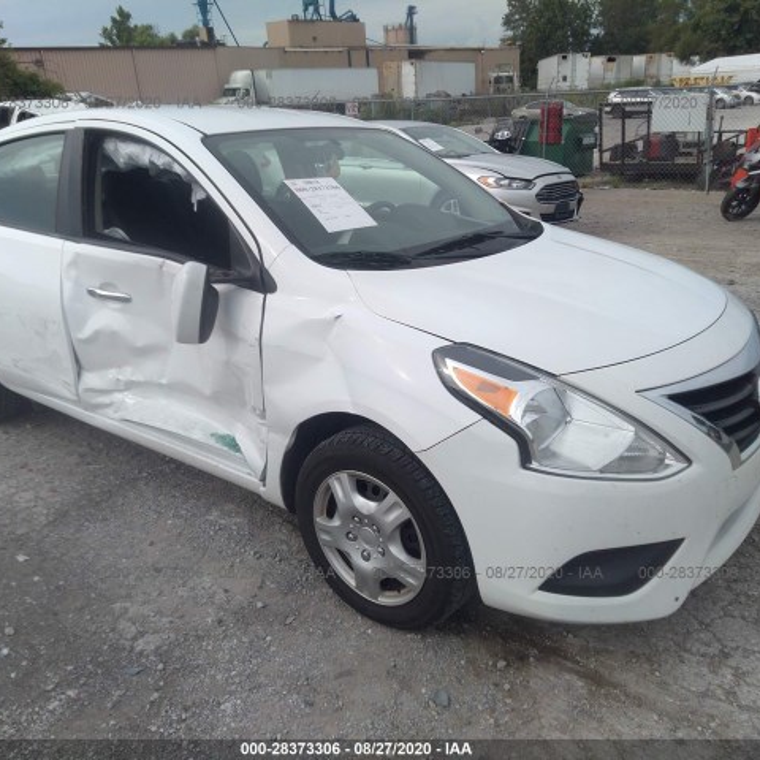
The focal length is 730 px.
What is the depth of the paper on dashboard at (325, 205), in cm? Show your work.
Endpoints: (284, 181), (377, 224)
True span ≈ 40.3 cm
Apparent span = √((377 − 284)² + (224 − 181)²) = 102 px
Depth = focal length × true span ÷ apparent span = 730 × 40.3 ÷ 102 = 288.4 cm
